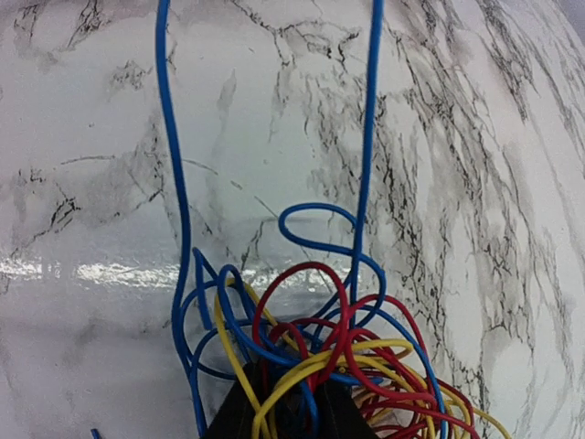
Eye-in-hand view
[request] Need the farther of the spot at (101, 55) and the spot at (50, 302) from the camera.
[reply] The spot at (101, 55)
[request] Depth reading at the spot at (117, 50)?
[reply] 0.110 meters
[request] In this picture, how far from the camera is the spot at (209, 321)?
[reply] 0.100 meters
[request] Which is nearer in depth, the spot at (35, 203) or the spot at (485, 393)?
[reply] The spot at (35, 203)
